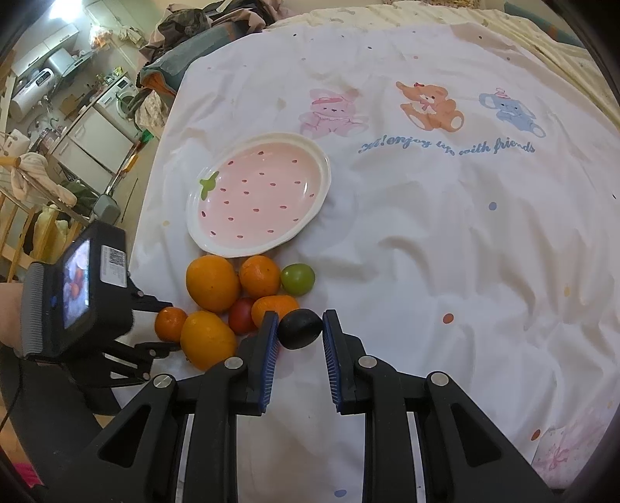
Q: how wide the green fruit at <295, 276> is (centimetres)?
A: 3.2 centimetres
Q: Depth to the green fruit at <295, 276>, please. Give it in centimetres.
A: 22.5 centimetres
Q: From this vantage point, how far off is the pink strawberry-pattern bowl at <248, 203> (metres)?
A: 0.308 metres
